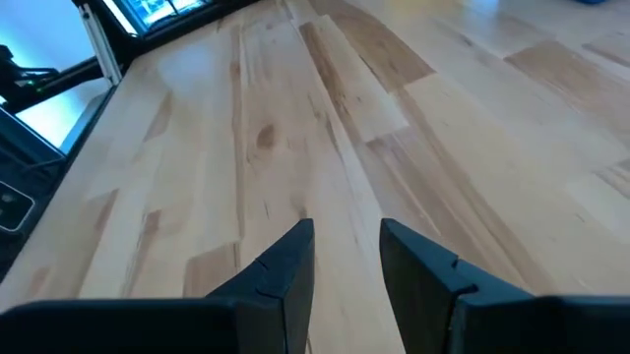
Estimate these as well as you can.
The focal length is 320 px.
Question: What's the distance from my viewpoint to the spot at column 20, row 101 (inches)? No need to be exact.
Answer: 25 inches

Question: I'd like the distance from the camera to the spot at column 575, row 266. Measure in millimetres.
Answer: 137 millimetres

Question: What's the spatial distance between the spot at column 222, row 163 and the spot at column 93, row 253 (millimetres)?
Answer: 125 millimetres

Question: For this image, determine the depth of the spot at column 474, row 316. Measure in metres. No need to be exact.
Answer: 0.05 metres

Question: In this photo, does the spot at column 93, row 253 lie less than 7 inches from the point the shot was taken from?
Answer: Nope

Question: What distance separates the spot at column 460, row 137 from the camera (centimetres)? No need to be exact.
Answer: 21 centimetres

